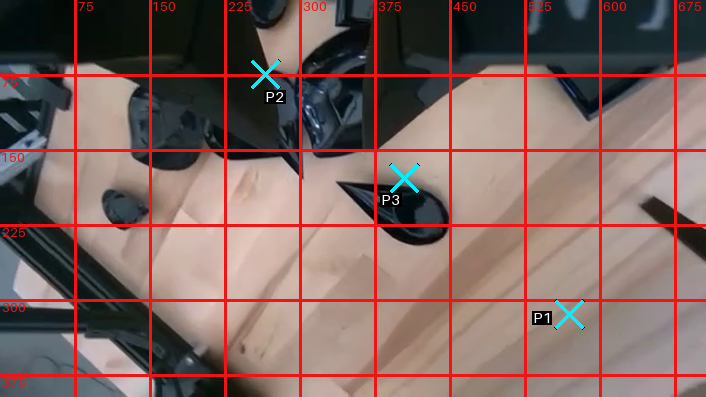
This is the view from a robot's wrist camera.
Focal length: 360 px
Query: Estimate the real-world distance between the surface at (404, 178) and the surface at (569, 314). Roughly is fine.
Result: 175mm
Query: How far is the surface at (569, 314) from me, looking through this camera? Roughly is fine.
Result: 288mm
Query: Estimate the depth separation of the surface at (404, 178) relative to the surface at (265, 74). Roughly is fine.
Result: 208mm
